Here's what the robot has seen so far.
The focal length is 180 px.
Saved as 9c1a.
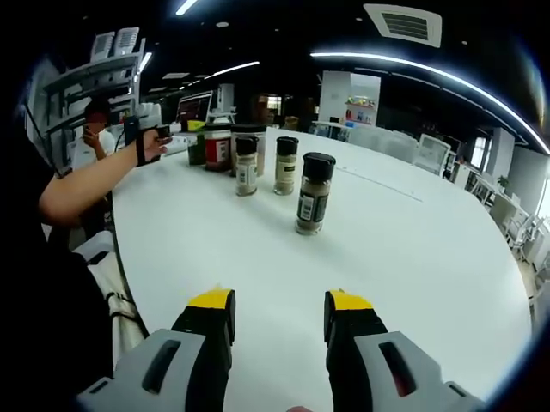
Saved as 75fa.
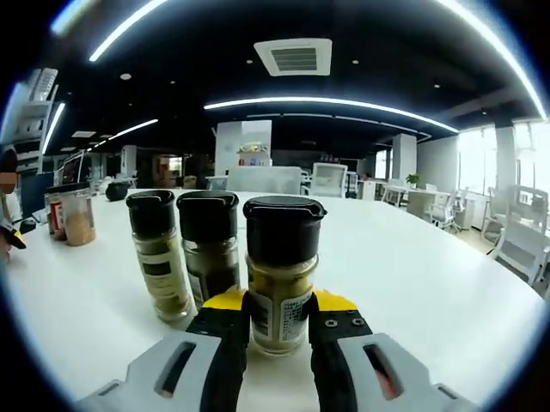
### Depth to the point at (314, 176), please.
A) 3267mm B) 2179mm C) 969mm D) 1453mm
B

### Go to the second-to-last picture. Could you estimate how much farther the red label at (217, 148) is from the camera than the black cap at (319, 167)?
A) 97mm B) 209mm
B

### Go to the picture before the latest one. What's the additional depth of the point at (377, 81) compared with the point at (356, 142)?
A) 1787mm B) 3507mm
A

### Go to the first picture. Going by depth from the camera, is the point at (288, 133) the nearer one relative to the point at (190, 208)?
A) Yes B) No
B

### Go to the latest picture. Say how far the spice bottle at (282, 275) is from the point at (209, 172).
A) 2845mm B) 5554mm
B

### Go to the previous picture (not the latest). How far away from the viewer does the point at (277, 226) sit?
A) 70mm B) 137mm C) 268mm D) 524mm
C

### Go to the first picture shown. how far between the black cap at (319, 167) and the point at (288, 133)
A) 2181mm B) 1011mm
B

